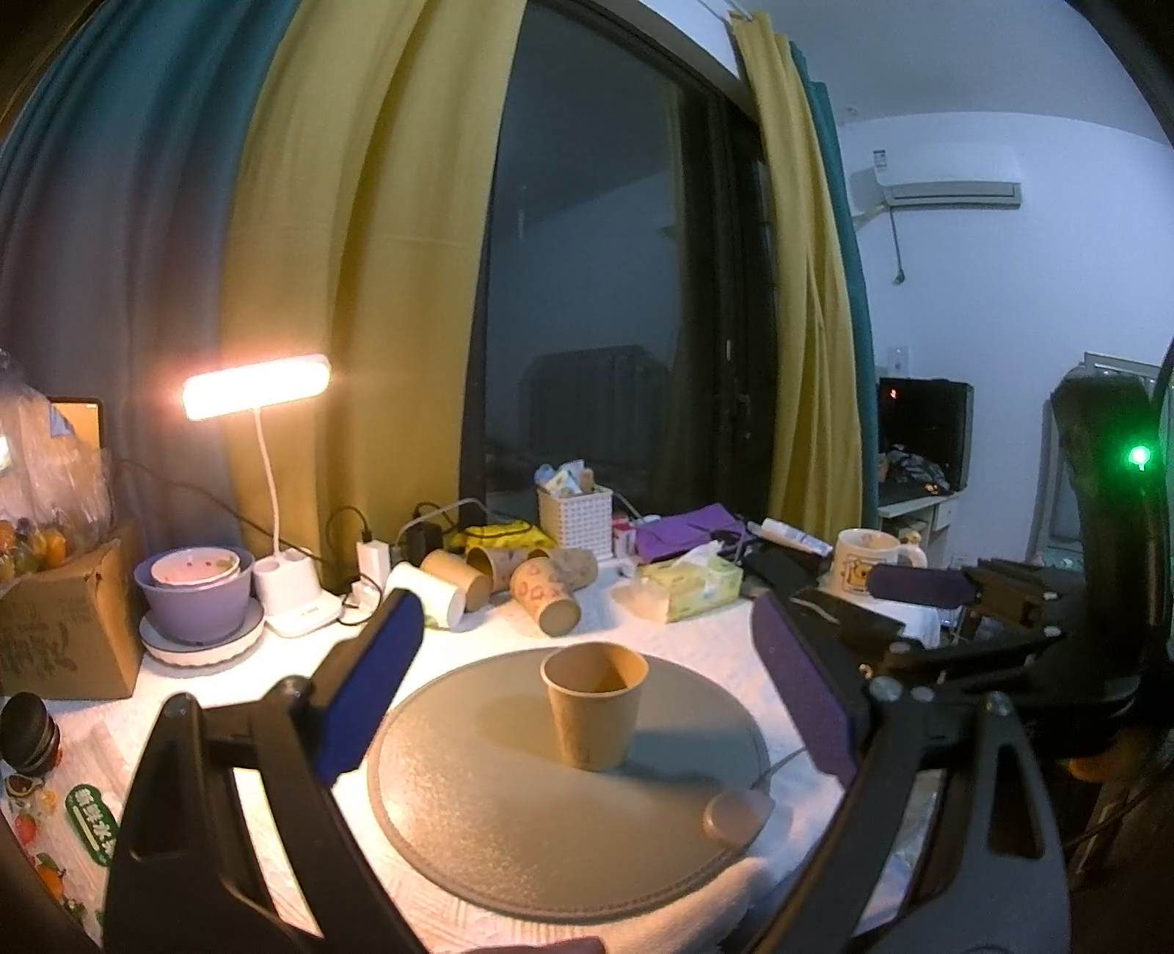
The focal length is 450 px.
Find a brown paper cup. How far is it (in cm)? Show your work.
Location: (536, 584)
Opposite edges: (525, 610), (565, 585)
Size in pixels = sqrt((565 - 525)^2 + (610 - 585)^2) = 47 px
Physical size ≈ 5.5 cm
Distance = focal length * physical size / size in pixels = 450 * 5.5 / 47 = 52.7 cm
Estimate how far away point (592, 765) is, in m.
0.28
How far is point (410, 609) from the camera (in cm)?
10.8
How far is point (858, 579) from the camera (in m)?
0.52
